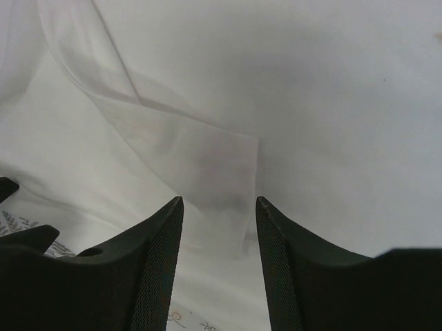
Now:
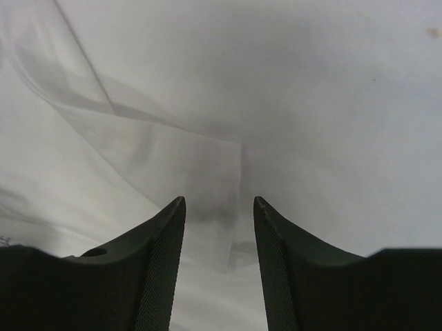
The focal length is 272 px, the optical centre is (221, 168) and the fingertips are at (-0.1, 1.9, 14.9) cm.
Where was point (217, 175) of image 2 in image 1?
[234, 166]
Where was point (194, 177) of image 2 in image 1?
[213, 167]
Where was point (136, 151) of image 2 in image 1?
[161, 141]
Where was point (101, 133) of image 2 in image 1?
[130, 123]
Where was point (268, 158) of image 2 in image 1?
[283, 152]
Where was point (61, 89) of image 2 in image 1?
[95, 82]
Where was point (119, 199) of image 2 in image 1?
[142, 186]
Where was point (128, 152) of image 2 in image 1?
[153, 141]
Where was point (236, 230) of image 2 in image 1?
[249, 221]
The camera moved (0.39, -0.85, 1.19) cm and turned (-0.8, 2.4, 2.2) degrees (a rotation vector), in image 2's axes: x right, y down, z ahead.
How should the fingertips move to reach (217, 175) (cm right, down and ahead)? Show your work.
In image 1: (234, 166)
Lens distortion: small
Without the rotation = (234, 166) rotated by (0.8, -2.4, -2.2) degrees = (222, 162)
Parallax in y = 162 - 175 = -13 px
Pixels from centre = 162 - 168 = -6 px
Depth = (focal length * move down - pixels from centre * move ahead) / parallax = (272 * (-0.85) - (-6) * 1.19) / (-13) = (-231.2 - (-7.14)) / (-13) = -224.06 / (-13) = 17.2 cm
Right of the camera = (x - centre x) * depth / focal length = (217 - 221) * 17.2 / 272 = -0.3 cm
Down from the camera = (y - centre y) * depth / focal length = (175 - 168) * 17.2 / 272 = 0.4 cm
From the fingertips = (right, down, depth) - fingertips = (-0.3, 0.4, 17.2) - (-0.1, 1.9, 14.9) = (-0.2, -1.5, 2.3) cm
Is that point where the fingertips would close? no
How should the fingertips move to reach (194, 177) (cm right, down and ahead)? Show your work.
In image 1: (213, 167)
Lens distortion: small
Without the rotation = (213, 167) rotated by (0.8, -2.4, -2.2) degrees = (201, 164)
Parallax in y = 164 - 177 = -13 px
Pixels from centre = 164 - 168 = -4 px
Depth = (focal length * move down - pixels from centre * move ahead) / parallax = (272 * (-0.85) - (-4) * 1.19) / (-13) = (-231.2 - (-4.76)) / (-13) = -226.44 / (-13) = 17.4 cm
Right of the camera = (x - centre x) * depth / focal length = (194 - 221) * 17.4 / 272 = -1.7 cm
Down from the camera = (y - centre y) * depth / focal length = (177 - 168) * 17.4 / 272 = 0.6 cm
From the fingertips = (right, down, depth) - fingertips = (-1.7, 0.6, 17.4) - (-0.1, 1.9, 14.9) = (-1.6, -1.3, 2.5) cm
Is that point where the fingertips would close? no
